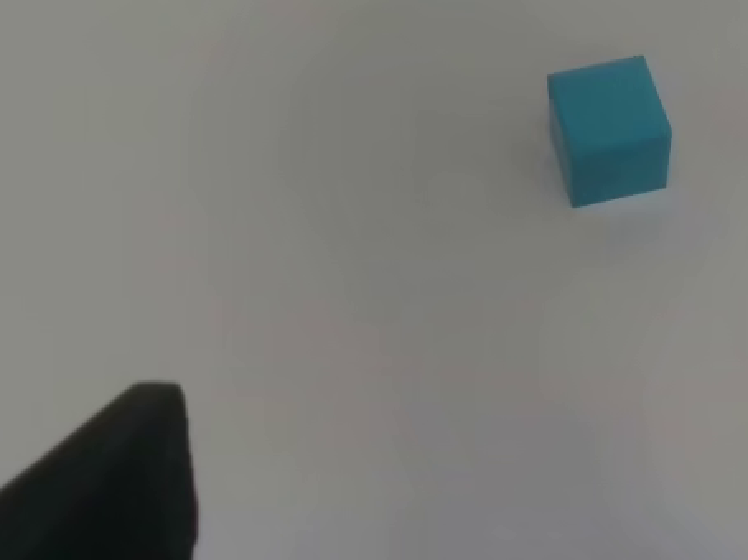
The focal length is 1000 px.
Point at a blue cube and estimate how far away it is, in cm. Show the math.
Pixel: (612, 132)
Opposite edges: (596, 64), (625, 195)
Apparent size = √((625 - 596)² + (195 - 64)²) = 134 px
Actual size ≈ 5.4 cm
Distance = focal length × actual size / apparent size = 1000 × 5.4 / 134 = 40.3 cm
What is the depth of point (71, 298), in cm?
40.9
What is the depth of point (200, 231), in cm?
42.3
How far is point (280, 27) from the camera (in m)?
0.487
